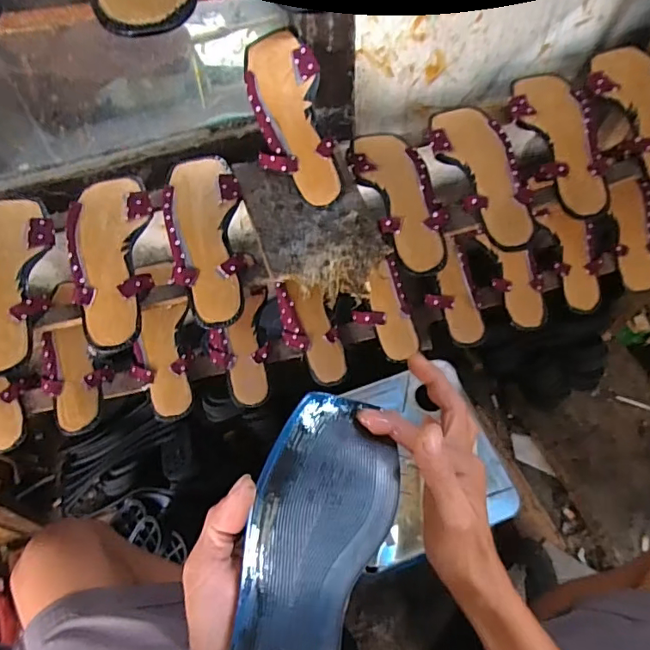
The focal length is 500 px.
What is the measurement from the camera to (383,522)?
316 millimetres

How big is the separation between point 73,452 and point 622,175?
3.154 ft

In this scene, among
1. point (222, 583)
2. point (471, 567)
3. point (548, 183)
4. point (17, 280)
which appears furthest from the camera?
point (548, 183)

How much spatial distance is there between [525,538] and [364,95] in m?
0.77

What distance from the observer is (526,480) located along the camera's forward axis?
940 millimetres

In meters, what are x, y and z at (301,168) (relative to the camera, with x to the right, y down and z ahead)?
(-0.029, -0.192, 0.618)

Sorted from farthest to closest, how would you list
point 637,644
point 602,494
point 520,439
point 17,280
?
1. point 520,439
2. point 602,494
3. point 17,280
4. point 637,644

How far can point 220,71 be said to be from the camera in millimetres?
676

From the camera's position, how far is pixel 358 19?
2.158 feet

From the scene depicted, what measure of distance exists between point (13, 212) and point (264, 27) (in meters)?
0.39

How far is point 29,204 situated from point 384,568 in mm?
627

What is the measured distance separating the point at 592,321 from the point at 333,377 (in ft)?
1.72

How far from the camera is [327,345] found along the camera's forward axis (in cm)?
73.7

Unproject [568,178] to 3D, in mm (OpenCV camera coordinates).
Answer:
(309, -186, 639)

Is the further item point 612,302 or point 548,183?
point 612,302

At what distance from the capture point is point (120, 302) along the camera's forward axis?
54.6 centimetres

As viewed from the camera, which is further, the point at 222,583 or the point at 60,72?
the point at 60,72

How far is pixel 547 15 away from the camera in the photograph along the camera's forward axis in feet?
2.49

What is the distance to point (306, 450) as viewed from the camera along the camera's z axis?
0.34 metres

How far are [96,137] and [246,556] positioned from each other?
1.986 feet

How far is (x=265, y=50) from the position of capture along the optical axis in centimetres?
64.2

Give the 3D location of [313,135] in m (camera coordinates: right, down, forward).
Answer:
(-0.014, -0.233, 0.619)

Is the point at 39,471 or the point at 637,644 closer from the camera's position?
the point at 637,644
